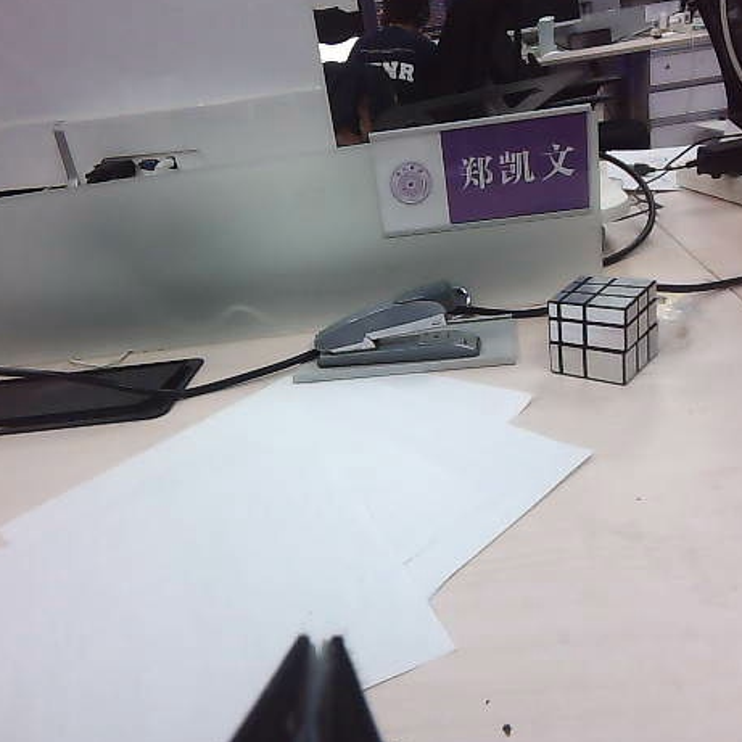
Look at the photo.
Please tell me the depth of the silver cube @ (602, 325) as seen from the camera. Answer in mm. Approx. 505 mm.
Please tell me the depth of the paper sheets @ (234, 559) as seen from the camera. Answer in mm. Approx. 400 mm.
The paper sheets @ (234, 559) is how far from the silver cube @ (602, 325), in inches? Approx. 11.3 in.
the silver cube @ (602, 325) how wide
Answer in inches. Approx. 3.1 in.
